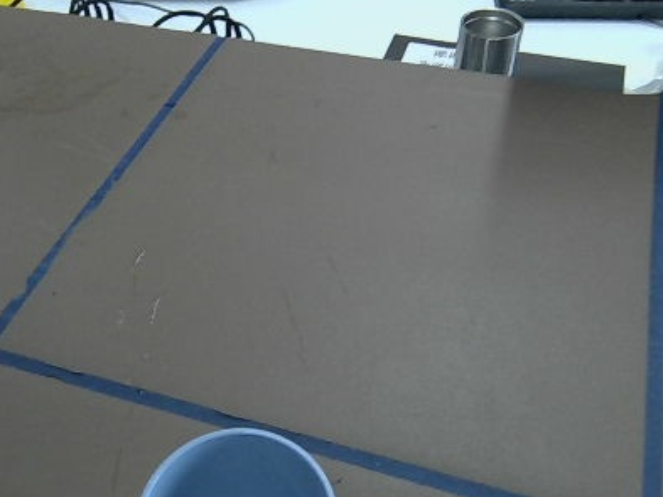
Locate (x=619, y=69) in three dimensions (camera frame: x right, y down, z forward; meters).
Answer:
(0.272, -0.170, 0.764)

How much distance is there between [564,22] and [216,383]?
0.702m

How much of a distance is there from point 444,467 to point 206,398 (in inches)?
5.54

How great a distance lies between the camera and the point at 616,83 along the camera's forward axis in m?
0.751

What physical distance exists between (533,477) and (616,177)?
0.270 meters

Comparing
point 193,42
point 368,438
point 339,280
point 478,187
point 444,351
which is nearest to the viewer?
point 368,438

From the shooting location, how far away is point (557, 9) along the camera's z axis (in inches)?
37.72

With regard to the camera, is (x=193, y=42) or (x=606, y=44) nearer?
(x=193, y=42)

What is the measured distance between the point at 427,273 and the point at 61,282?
24.8cm

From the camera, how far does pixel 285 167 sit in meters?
0.608

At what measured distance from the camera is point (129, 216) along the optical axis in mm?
567

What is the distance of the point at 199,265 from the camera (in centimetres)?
53.2

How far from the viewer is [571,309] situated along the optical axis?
1.669 feet

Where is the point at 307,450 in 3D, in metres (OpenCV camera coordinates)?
(-0.013, 0.112, 0.432)

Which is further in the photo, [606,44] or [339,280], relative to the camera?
[606,44]

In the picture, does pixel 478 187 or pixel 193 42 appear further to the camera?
pixel 193 42

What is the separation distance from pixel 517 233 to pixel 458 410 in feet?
0.518

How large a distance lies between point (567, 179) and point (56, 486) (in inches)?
16.37

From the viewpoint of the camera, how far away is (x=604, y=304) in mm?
511

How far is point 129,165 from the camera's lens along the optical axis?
60.9 cm

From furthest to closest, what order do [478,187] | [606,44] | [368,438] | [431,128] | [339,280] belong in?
[606,44]
[431,128]
[478,187]
[339,280]
[368,438]

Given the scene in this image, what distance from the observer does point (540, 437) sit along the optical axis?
442mm

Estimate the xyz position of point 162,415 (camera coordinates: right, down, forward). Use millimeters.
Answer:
(-98, 97, 447)
